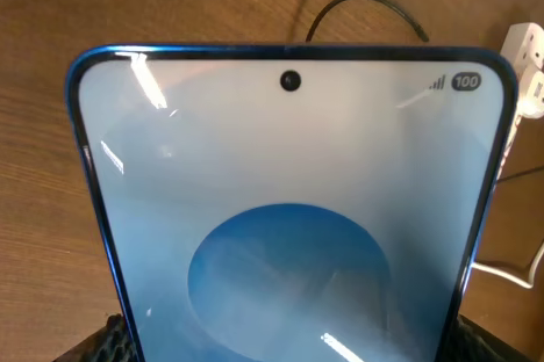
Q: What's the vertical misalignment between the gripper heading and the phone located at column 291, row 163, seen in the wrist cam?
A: up: 48 millimeters
